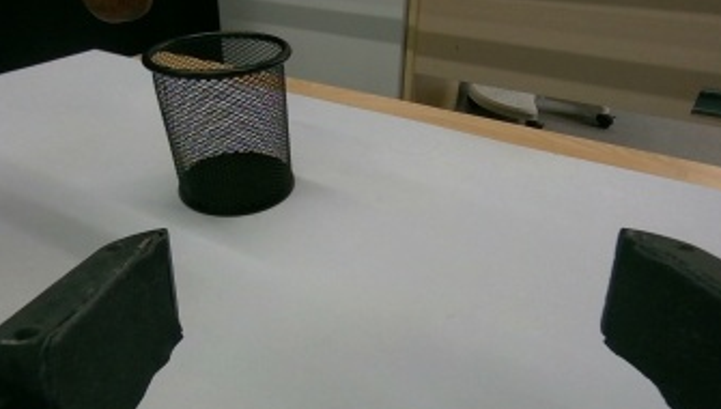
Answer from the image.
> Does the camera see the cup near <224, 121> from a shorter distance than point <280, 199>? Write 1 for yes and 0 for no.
1
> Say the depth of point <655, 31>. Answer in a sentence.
The picture puts point <655, 31> at a depth of 118.4 cm.
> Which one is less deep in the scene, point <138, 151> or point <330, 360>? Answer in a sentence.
Between point <138, 151> and point <330, 360>, the one more in the foreground is point <330, 360>.
